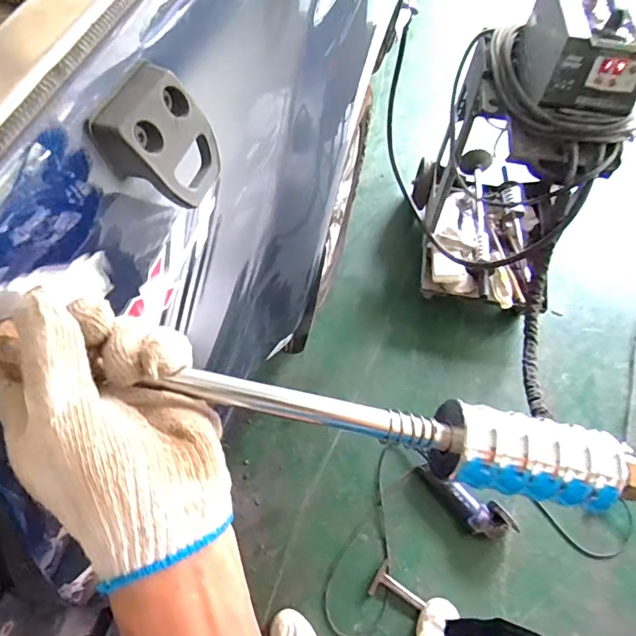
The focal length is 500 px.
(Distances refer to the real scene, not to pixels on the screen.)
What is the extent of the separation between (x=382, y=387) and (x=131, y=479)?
48.04 inches

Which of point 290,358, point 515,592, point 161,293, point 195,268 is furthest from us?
point 290,358

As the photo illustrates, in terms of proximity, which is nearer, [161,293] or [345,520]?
[161,293]

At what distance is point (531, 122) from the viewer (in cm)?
110.3

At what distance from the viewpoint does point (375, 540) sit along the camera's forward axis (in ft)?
4.387

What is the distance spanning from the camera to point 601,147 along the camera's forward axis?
3.474 ft

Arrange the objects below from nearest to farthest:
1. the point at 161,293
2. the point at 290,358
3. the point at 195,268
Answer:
the point at 161,293
the point at 195,268
the point at 290,358

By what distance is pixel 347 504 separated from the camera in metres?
1.372

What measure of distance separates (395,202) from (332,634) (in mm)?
1374

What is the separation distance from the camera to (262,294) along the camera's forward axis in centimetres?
77.7

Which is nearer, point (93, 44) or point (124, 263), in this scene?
point (93, 44)

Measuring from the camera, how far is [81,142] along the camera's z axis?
11.77 inches

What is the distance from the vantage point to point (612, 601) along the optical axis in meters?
1.284

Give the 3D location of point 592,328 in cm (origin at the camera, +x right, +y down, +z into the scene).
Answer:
(88.5, 3.4, 161.3)

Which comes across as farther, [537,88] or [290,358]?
[290,358]

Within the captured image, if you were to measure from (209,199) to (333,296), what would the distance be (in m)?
1.158

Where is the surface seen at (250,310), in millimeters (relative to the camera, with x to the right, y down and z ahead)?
(-103, -12, 761)

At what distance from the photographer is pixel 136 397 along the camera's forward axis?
0.243 m

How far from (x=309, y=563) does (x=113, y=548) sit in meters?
1.230

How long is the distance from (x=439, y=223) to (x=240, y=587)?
4.942 ft

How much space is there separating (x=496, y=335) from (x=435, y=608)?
81.4 centimetres

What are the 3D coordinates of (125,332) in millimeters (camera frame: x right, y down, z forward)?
(-93, 7, 239)

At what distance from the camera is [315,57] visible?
81.2 cm
